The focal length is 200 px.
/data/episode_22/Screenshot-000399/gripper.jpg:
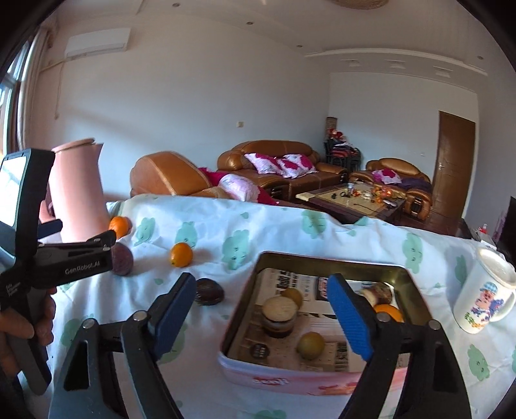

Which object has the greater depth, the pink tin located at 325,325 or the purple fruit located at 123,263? Probably the purple fruit.
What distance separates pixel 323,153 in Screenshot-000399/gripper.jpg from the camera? Depth: 4.14 m.
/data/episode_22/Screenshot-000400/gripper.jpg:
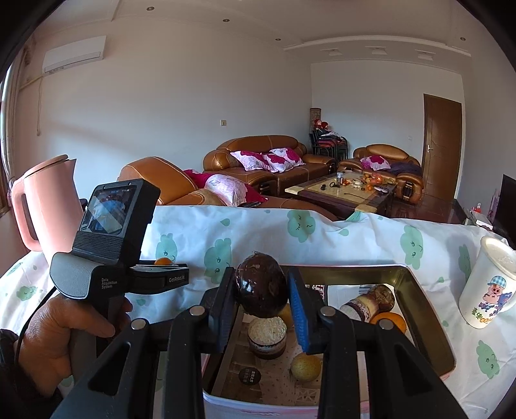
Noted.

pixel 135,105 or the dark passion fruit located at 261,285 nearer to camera The dark passion fruit located at 261,285 is closest.
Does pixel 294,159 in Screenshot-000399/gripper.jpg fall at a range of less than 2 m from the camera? No.
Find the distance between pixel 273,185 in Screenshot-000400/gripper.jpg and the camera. That's 2.26 m.
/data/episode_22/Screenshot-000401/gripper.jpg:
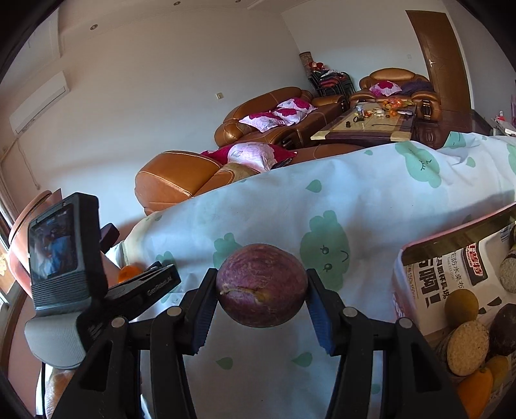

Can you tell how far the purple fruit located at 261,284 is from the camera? The depth is 0.09 m.
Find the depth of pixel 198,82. I'd say 2.01 m.
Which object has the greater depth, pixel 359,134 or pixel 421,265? It's pixel 359,134.
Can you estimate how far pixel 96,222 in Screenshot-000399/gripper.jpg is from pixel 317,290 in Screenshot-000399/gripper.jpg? Around 0.43 m.
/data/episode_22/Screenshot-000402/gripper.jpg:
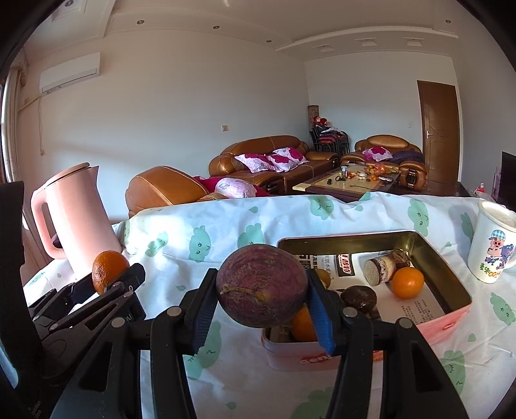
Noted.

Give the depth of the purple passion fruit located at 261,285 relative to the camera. Close to 0.09 m.
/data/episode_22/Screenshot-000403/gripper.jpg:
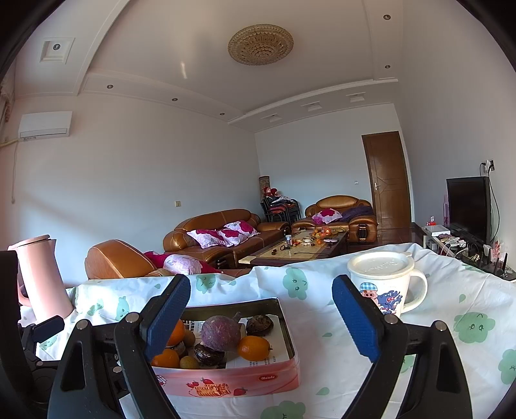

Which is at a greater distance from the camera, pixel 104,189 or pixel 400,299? Probably pixel 104,189.
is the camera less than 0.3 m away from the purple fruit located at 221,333 Yes.
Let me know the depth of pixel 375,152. Pixel 375,152 sits about 3.60 m away.
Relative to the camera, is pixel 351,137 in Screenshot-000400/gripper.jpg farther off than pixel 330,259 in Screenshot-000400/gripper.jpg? Yes.
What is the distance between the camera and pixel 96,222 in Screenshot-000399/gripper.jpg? Roughly 0.31 m from the viewpoint.
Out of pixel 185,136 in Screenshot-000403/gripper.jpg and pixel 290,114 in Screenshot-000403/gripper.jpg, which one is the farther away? Pixel 290,114 in Screenshot-000403/gripper.jpg is the farther one.
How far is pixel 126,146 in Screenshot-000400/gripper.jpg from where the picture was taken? It's about 1.74 m away.
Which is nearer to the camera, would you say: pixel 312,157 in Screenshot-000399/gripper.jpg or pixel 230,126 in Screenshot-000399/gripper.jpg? Pixel 230,126 in Screenshot-000399/gripper.jpg is in front.
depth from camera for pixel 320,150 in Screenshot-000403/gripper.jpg Close to 4.15 m.
